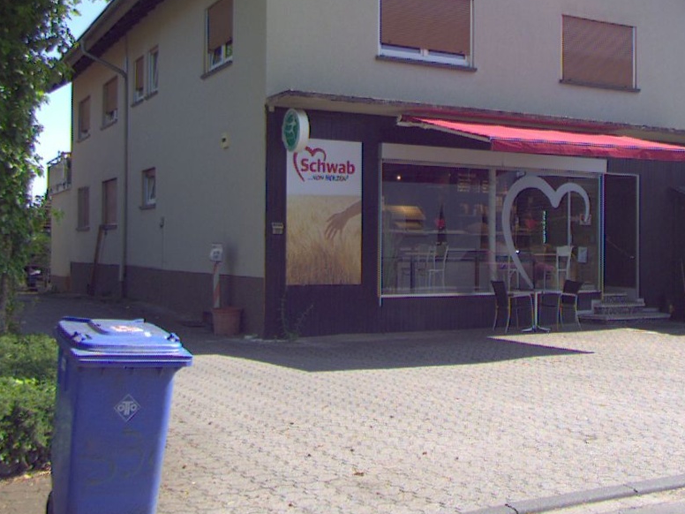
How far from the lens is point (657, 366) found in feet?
36.4

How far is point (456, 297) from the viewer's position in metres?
15.4

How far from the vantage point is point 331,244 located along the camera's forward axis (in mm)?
14166

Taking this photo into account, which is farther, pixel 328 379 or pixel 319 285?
pixel 319 285

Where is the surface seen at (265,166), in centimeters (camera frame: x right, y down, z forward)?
(-122, -136, 1360)

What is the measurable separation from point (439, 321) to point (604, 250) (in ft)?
15.8

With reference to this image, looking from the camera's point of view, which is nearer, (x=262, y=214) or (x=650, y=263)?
(x=262, y=214)

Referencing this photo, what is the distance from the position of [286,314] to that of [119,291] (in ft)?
25.3

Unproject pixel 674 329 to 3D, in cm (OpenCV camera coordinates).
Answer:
(572, 119, 1496)

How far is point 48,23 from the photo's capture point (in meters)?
7.33

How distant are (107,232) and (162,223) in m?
5.23

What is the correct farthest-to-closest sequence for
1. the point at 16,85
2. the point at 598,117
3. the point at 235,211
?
the point at 598,117 > the point at 235,211 > the point at 16,85

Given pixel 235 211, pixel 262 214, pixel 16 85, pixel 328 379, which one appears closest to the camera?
pixel 16 85

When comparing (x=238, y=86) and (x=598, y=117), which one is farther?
(x=598, y=117)

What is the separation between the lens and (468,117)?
14.5 m

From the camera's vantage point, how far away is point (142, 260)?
65.1 ft

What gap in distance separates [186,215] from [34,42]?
9.64m

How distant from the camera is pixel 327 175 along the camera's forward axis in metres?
14.1

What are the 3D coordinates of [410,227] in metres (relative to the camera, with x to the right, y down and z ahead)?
(1.57, -0.67, 20.27)

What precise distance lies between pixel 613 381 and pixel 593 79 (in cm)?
850

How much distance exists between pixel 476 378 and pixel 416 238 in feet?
28.8

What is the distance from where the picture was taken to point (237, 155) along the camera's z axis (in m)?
14.5

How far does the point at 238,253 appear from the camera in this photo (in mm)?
14407
